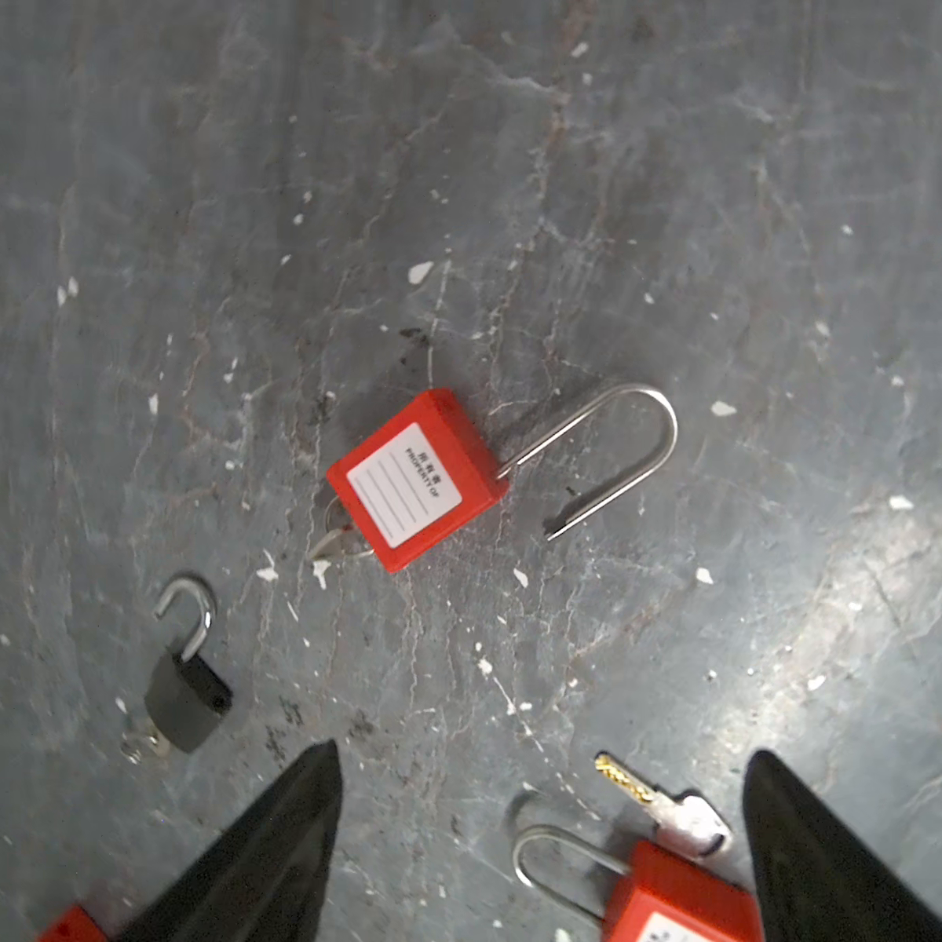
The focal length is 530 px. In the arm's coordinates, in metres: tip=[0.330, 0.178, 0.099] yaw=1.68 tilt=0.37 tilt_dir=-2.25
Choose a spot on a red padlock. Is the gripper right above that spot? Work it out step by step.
Red padlock: at (419, 479)
Where the gripper would land: (605, 574)
Offset right in the image ≈ -0.056 m
Offset up in the image ≈ 0.033 m
Image right, in the arm's axes = (cos(yaw), sin(yaw)) = (cos(1.68), sin(1.68)) = (-0.109, 0.994)
Image up, in the arm's axes = (-sin(yaw), cos(yaw)) = (-0.994, -0.109)
Move = offset right × image right + offset up × image up = -0.056 × (-0.109, 0.994) + 0.033 × (-0.994, -0.109) = (-0.027, -0.059) m
New position = tip + move = (0.330, 0.178) + (-0.027, -0.059) = (0.303, 0.119) m
Distance to move = √((-0.027)² + (-0.059)²) = 0.065 m
Lined up (within 0.02 m)? 0.065 ≥ 0.02, so no
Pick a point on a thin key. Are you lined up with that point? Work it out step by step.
Thin key: at (691, 832)
Where the gripper would land: (605, 574)
Offset right in the image ≈ 0.034 m
Offset up in the image ≈ -0.088 m
Image right, in the arm's axes = (cos(yaw), sin(yaw)) = (cos(1.68), sin(1.68)) = (-0.109, 0.994)
Image up, in the arm's axes = (-sin(yaw), cos(yaw)) = (-0.994, -0.109)
Move = offset right × image right + offset up × image up = 0.034 × (-0.109, 0.994) + (-0.088) × (-0.994, -0.109) = (0.084, 0.043) m
New position = tip + move = (0.330, 0.178) + (0.084, 0.043) = (0.414, 0.221) m
Distance to move = √(0.084² + 0.043²) = 0.094 m
Lined up (within 0.02 m)? 0.094 ≥ 0.02, so no
